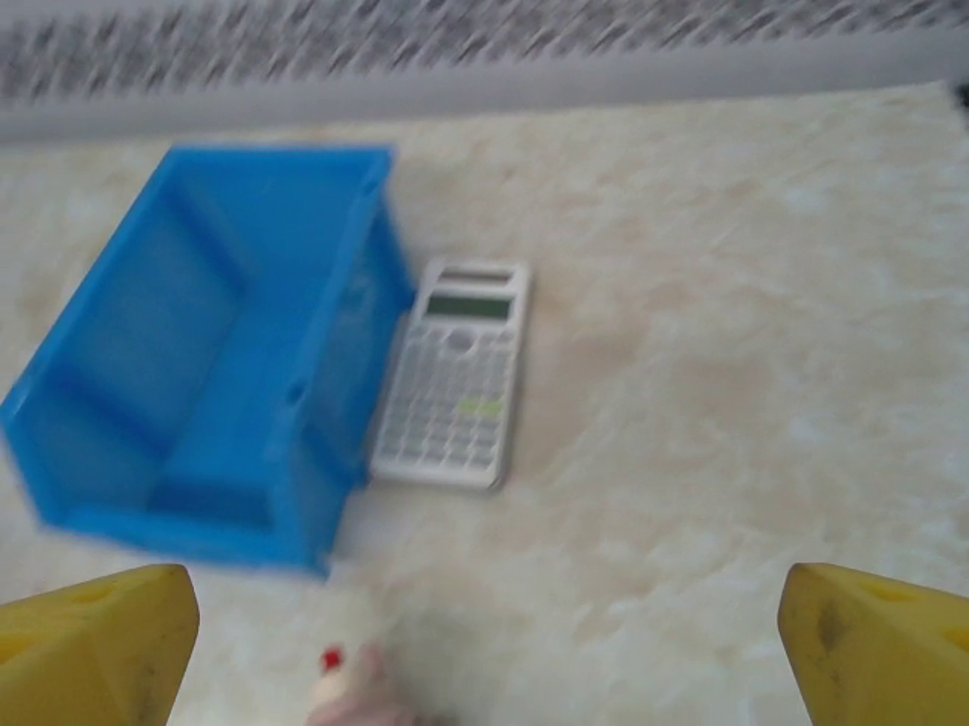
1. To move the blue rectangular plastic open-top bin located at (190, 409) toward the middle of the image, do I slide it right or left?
Right
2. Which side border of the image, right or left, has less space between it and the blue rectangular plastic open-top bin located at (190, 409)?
Left
